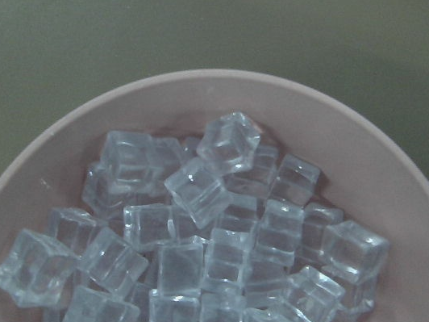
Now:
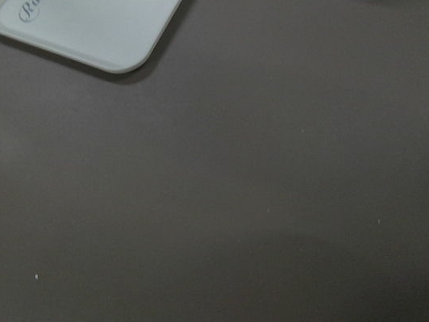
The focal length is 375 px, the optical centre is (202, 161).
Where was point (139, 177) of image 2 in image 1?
out of view
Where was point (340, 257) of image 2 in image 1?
[247, 26]
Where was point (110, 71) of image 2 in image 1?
out of view
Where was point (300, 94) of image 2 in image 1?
out of view
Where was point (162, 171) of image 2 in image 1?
out of view
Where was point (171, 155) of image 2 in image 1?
out of view
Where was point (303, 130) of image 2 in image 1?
out of view
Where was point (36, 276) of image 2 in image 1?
out of view
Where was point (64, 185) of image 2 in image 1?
out of view
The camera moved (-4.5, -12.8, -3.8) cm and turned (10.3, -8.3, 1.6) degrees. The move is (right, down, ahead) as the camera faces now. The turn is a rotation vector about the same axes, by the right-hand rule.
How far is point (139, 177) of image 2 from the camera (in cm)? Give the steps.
Match in image 1: out of view, so can't triangulate
Estimated depth ~ 35.6 cm
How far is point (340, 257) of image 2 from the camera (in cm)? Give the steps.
Match in image 1: (247, 26)
Lens distortion: small
Corrected for the turn = (247, 26) rotated by (-10.3, 8.3, -1.6) degrees = (297, 94)
Disparity in y = 94 - 257 = -163 px
Pixels from centre = 94 - 161 = -67 px
Depth = (focal length * move down - pixels from centre * move ahead) / disparity = (375 * (-12.8) - (-67) * (-3.8)) / (-163) = (-4800 - 254.6) / (-163) = -5054.6 / (-163) = 31.0 cm
